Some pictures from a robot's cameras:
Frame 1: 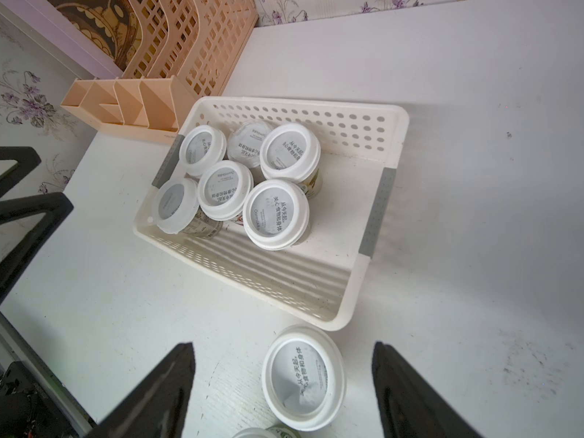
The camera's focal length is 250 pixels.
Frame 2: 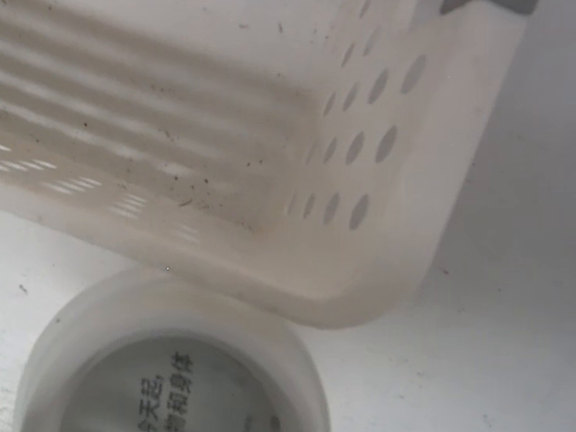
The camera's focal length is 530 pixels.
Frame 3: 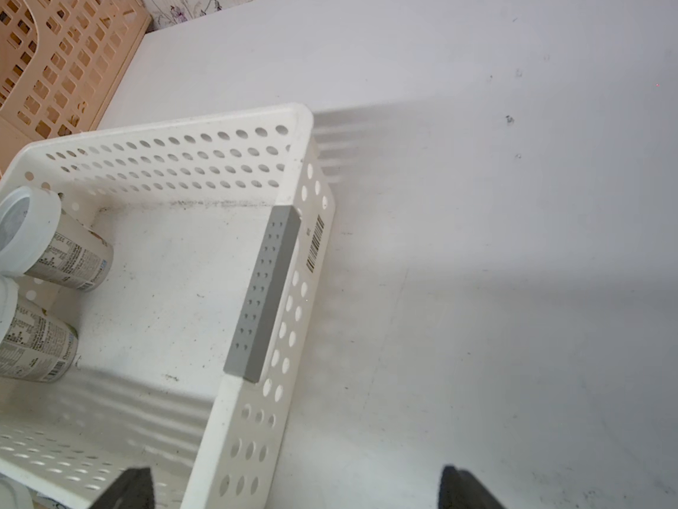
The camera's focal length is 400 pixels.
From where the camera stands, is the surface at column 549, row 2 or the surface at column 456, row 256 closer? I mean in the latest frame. the surface at column 456, row 256
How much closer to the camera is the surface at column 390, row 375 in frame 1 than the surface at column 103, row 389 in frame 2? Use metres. 0.022 metres
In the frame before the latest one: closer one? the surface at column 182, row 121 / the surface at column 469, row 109 the surface at column 469, row 109
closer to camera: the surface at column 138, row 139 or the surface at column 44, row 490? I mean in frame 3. the surface at column 44, row 490
